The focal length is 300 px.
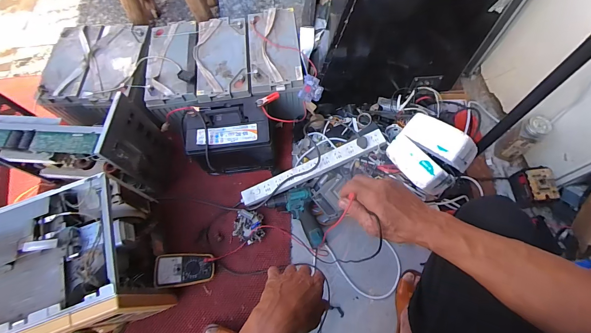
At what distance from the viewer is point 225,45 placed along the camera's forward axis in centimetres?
100.2

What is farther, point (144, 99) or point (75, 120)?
point (75, 120)

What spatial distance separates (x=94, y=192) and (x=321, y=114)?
0.721 meters

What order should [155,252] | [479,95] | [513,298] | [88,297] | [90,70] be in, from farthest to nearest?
[479,95] > [90,70] > [155,252] > [88,297] > [513,298]

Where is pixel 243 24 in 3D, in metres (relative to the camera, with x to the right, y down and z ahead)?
(-0.178, -0.486, 1.034)

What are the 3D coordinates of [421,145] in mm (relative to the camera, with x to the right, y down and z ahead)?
(304, -50, 727)

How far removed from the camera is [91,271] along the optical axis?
0.690 m

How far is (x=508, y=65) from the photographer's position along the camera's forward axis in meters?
1.001

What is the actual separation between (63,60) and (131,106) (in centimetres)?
41.5

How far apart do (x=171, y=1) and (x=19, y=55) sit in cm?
71.4

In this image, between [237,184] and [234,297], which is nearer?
[234,297]

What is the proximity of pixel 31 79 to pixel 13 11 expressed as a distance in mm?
522

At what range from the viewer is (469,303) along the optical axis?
1.474 ft

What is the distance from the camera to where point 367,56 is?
103.6 cm

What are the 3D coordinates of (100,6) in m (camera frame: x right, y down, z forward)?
(-0.910, -0.743, 1.408)

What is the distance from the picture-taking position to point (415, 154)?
724 mm

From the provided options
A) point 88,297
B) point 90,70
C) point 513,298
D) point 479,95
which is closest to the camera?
point 513,298

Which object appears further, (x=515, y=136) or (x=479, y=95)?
(x=479, y=95)

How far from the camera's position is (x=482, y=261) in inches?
15.36

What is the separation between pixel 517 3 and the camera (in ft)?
2.847

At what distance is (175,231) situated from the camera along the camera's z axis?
956 mm

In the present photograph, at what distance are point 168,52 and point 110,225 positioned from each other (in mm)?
592

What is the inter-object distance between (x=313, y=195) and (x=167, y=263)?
47.7cm
